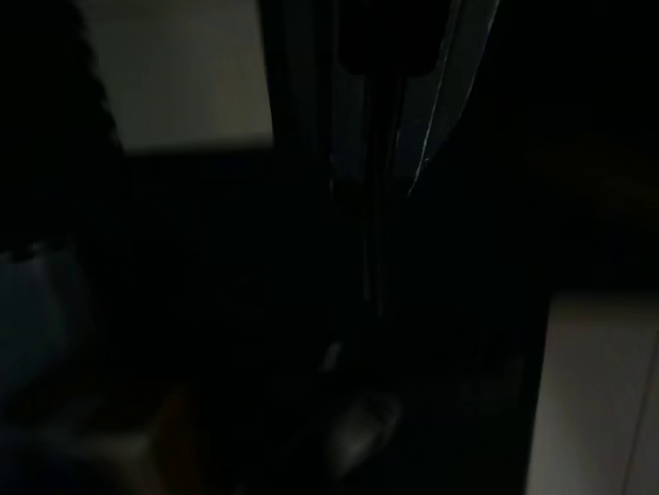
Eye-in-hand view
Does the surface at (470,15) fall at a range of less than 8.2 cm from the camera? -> Yep.
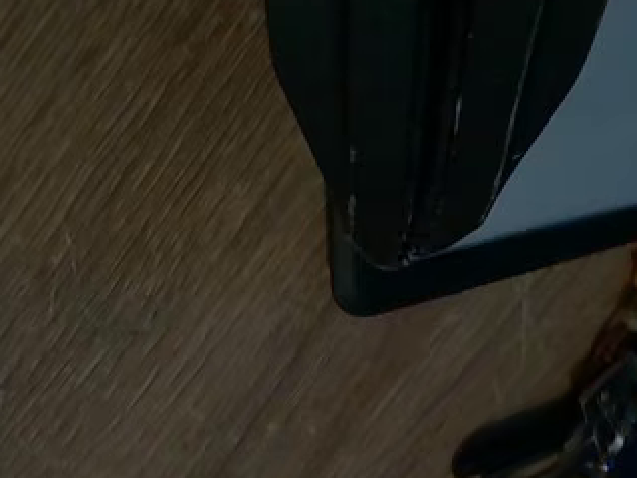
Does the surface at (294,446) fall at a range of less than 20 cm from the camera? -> Yep.
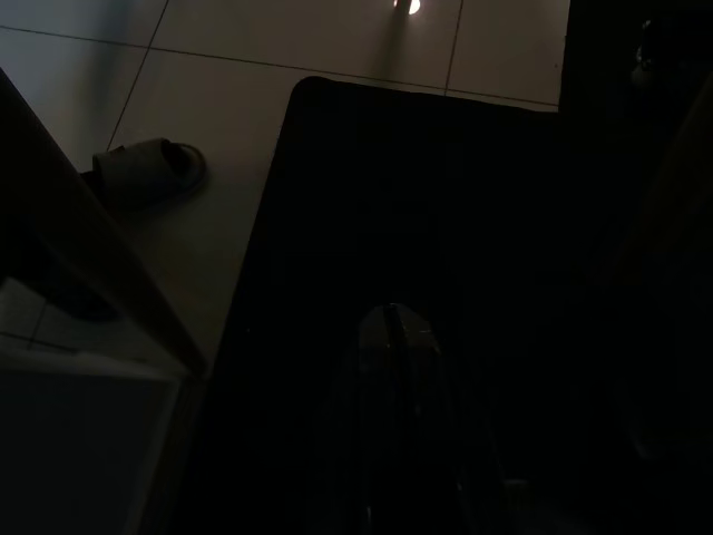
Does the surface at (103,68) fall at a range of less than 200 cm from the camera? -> Yep.
